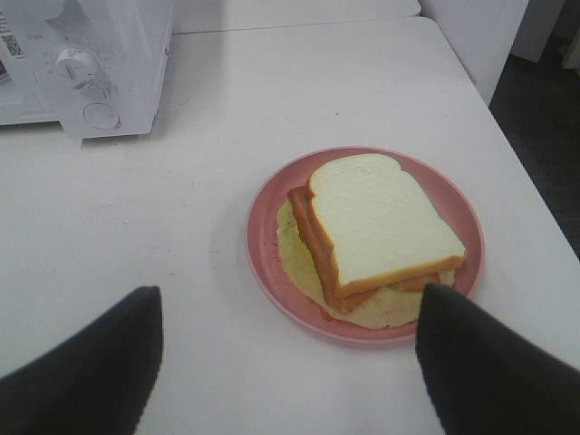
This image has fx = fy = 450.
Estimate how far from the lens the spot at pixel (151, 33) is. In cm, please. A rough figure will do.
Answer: Approximately 54 cm.
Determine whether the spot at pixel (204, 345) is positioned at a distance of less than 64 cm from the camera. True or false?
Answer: True.
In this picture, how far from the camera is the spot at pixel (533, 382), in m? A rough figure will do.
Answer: Approximately 0.07 m.
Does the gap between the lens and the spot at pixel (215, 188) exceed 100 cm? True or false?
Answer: False.
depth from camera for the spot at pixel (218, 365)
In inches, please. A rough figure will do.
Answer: Approximately 14 in.
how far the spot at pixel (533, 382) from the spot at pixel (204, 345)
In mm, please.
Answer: Approximately 323 mm.
